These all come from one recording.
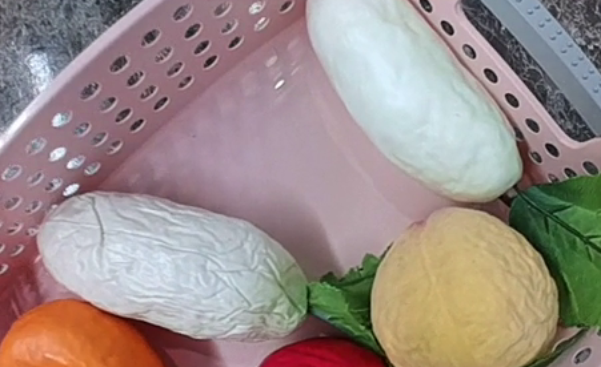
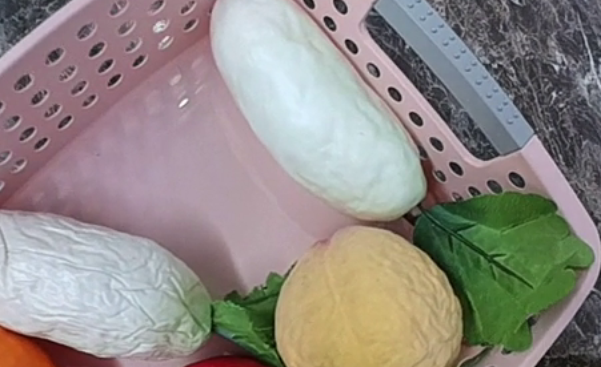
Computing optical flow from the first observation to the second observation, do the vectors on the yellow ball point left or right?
Left

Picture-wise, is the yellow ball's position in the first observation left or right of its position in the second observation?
Right

